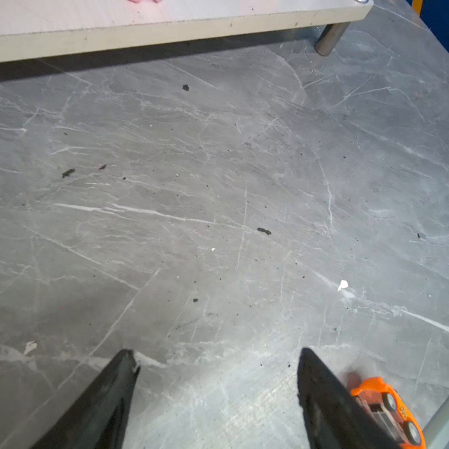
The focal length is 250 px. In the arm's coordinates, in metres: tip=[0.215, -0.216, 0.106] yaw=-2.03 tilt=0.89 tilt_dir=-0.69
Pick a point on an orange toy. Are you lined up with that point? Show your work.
Orange toy: pixel (375, 395)
Spot straight below the gripper: (176, 349)
Offset right in the picture: about 0.146 m
Offset up in the picture: about -0.031 m
Picture right, in the arm's axes = (cos(yaw), sin(yaw)) = (cos(-2.03), sin(-2.03)) = (-0.443, -0.896)
Picture up, in the arm's axes = (-sin(yaw), cos(yaw)) = (0.896, -0.443)
Move = offset right * picture right + offset up * picture up = 0.146 * (-0.443, -0.896) + (-0.031) * (0.896, -0.443) = (-0.092, -0.117) m
Target = tip + move = (0.215, -0.216) + (-0.092, -0.117) = (0.123, -0.333) m
Length of the move = sqrt((-0.092)^2 + (-0.117)^2) = 0.149 m
Lined up (within 0.02 m)? 0.149 >= 0.02, so no
